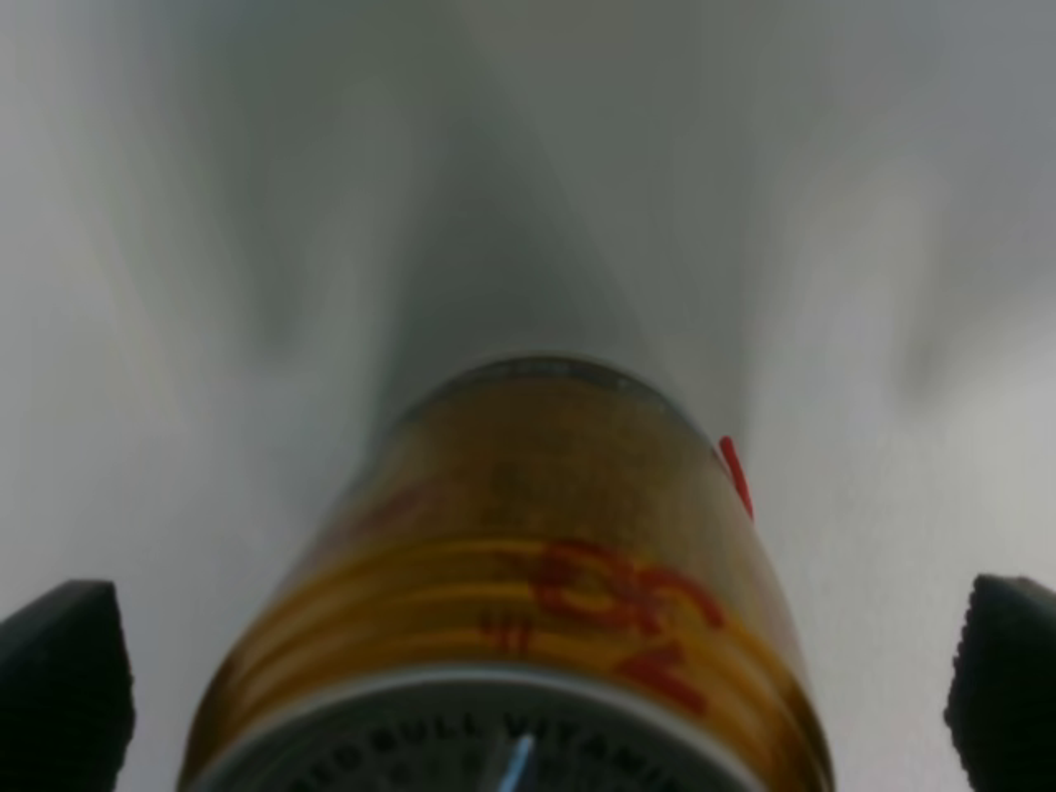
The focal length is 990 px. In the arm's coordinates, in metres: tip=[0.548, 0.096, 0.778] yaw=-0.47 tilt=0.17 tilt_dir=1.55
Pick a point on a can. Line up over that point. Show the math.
Can: pixel (545, 563)
Going straight down, the gripper lands at: (572, 522)
Error right in the image: about 0.000 m
Error up in the image: about 0.027 m (measured parallel to the ground, though from here the point appears below the landing spot)
Image right, in the arm's axes = (cos(yaw), sin(yaw)) = (cos(-0.47), sin(-0.47)) = (0.892, -0.453)
Image up, in the arm's axes = (-sin(yaw), cos(yaw)) = (0.453, 0.892)
Move = error right * image right + error up * image up = 0.000 * (0.892, -0.453) + 0.027 * (0.453, 0.892) = (0.012, 0.024) m
New position = tip + move = (0.548, 0.096) + (0.012, 0.024) = (0.560, 0.120) m
Distance to move = sqrt(0.012^2 + 0.024^2) = 0.027 m
Lined up before the move (within 0.02 m)? 0.027 >= 0.02, so no
